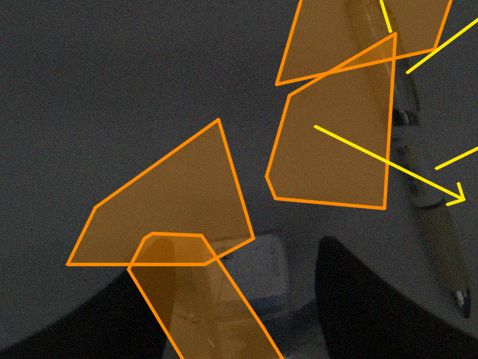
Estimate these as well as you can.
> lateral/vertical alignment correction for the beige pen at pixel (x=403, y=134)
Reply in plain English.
Move 58 mm to the right and 35 mm up.
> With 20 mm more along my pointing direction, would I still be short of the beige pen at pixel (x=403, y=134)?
yes
